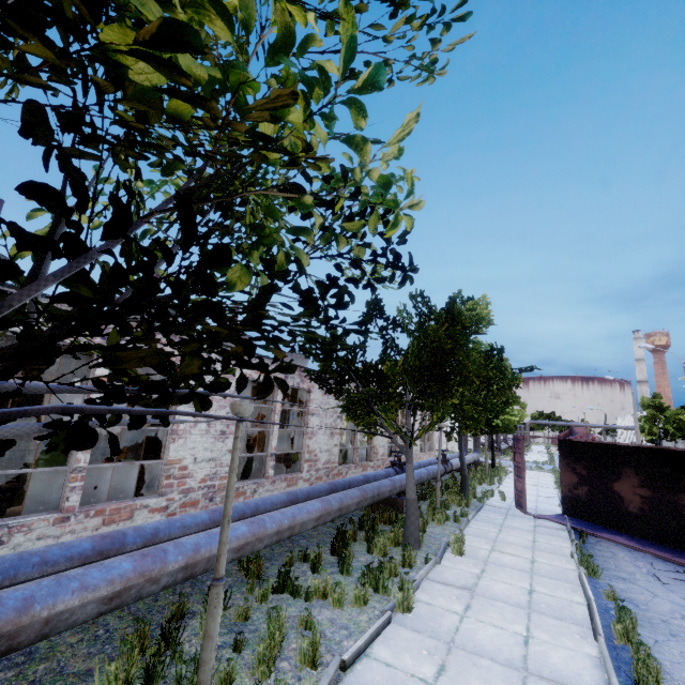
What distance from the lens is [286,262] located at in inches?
87.7

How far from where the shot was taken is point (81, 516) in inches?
263

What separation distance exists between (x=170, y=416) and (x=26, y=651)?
4.60 metres

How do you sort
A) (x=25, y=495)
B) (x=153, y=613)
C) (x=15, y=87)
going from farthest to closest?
(x=25, y=495) > (x=153, y=613) > (x=15, y=87)

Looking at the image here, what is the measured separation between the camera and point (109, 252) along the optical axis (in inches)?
69.8

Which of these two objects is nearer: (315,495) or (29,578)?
(29,578)

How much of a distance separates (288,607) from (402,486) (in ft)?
24.1

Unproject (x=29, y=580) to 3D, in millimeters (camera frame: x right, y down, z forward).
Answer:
(-3824, 2909, 4184)

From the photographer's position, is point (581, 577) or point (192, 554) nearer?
point (192, 554)

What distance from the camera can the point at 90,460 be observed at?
16391mm

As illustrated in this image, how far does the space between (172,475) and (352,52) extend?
921cm

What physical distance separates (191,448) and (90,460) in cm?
1152

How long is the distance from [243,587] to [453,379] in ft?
19.1

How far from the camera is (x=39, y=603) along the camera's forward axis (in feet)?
11.5

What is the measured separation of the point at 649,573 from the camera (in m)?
8.73

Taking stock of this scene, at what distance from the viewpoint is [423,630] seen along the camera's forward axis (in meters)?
5.55

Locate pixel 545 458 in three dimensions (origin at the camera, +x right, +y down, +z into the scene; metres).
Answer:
(27.46, 15.72, 46.38)

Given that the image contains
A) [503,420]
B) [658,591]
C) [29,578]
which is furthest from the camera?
[503,420]

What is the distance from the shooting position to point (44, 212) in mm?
3178

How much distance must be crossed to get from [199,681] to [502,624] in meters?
4.98

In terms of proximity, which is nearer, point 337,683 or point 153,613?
point 337,683

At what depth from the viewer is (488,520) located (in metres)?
12.6

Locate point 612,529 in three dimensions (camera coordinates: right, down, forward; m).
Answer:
(9.60, 6.63, 12.16)
